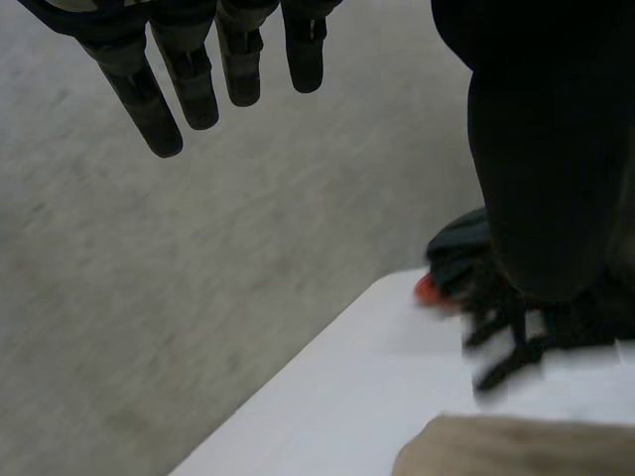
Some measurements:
Q1. Give me the depth of the spot at (x=22, y=335). Give it in inches. Roughly is fine. Digits only.
A1. 20

Q2. If you stretched a string from the spot at (x=22, y=335) straight to the spot at (x=276, y=77), how long would it be? Give it in inches. Roughly is fine. Digits only.
A2. 27

Q3. The spot at (x=390, y=137) nearer to the lens than the spot at (x=184, y=456)?
A3. no

Q4. Give the depth of the spot at (x=377, y=386) relative to the camera. Give it in inches. Roughly is fine. Digits only.
A4. 21

Q5. Along the camera's optical axis, how much farther is the spot at (x=345, y=69) than the spot at (x=392, y=390)? Give it in inches. Roughly is fine. Digits only.
A5. 21

Q6. Report the depth value at the spot at (x=276, y=77). Give it in inches. Roughly is fine. Digits only.
A6. 34

